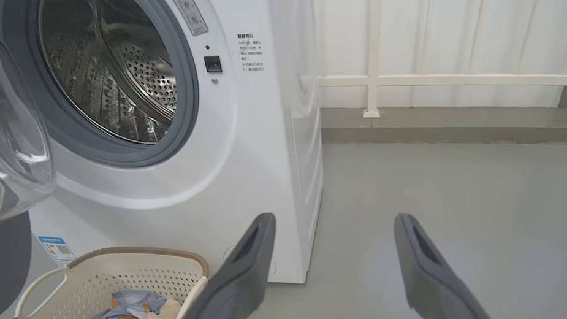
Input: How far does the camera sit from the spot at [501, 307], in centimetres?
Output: 50.6 cm
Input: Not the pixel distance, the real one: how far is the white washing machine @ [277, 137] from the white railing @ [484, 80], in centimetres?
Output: 103.9 cm
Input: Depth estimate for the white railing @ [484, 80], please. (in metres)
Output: 1.078 m
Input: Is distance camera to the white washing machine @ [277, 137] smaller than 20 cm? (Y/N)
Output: N
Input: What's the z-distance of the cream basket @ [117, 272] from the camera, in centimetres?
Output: 62.3 cm
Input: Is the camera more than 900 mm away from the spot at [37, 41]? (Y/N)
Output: N
